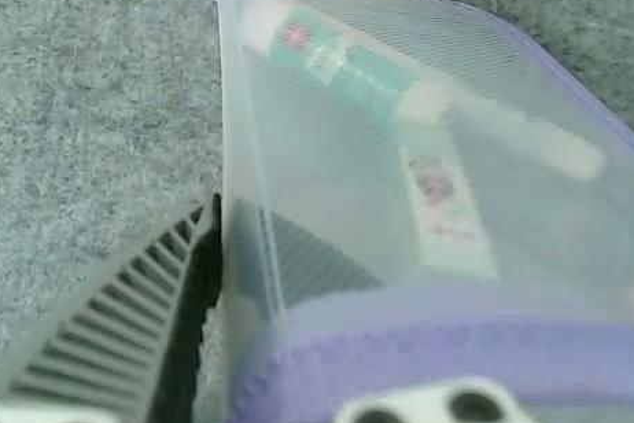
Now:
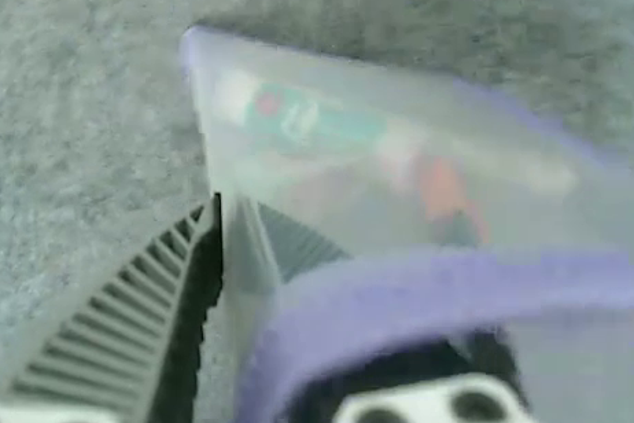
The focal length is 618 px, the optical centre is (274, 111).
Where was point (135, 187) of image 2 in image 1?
[191, 115]
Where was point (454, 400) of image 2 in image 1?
on the gripper
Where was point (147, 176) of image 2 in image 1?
[205, 104]
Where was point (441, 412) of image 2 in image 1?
on the gripper
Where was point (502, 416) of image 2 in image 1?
on the gripper
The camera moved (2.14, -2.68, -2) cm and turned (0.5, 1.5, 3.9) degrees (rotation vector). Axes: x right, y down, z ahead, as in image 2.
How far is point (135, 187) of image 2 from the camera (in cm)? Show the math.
In image 1: (191, 115)
Lens distortion: small
Without the rotation = (191, 115) rotated by (-0.5, -1.5, -3.9) degrees = (175, 127)
Shift in y = 127 - 187 = -60 px
Pixels from centre = 127 - 111 = 16 px
Depth = (focal length * move down - pixels from centre * move ahead) / shift = (618 * (-2.68) - 16 * (-2)) / (-60) = (-1656.24 - (-32)) / (-60) = -1624.24 / (-60) = 27.1 cm
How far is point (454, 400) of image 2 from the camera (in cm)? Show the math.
In image 1: it moves with the camera, so can't triangulate
Depth: about 7.2 cm
